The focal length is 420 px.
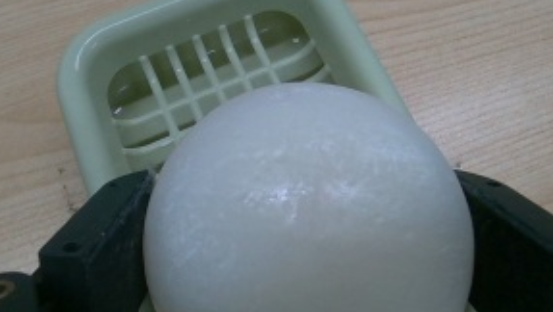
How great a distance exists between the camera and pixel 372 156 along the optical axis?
0.245 feet

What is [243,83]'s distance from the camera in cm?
13.2

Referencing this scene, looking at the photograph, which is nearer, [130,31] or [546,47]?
[130,31]

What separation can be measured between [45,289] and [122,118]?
0.070 meters

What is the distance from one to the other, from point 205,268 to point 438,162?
4.8 centimetres

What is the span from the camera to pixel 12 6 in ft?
0.504

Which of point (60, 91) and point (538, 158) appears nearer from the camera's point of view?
point (60, 91)

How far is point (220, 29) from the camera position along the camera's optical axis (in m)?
0.130

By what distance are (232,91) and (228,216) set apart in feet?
0.225

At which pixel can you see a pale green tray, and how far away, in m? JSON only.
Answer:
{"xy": [87, 58], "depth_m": 0.115}

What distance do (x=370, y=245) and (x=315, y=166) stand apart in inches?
0.63

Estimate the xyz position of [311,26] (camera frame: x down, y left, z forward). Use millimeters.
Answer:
(-39, -10, 128)

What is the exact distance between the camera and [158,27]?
12.2 centimetres

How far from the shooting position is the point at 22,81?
0.477 feet

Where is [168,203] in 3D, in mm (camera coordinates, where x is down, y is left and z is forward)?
(9, 20, 76)

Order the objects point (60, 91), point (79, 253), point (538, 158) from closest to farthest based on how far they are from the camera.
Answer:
point (79, 253) < point (60, 91) < point (538, 158)

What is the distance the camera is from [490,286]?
8.2 cm

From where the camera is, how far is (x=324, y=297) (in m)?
0.068

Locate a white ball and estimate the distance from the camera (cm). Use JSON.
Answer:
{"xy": [307, 243], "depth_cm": 6.8}
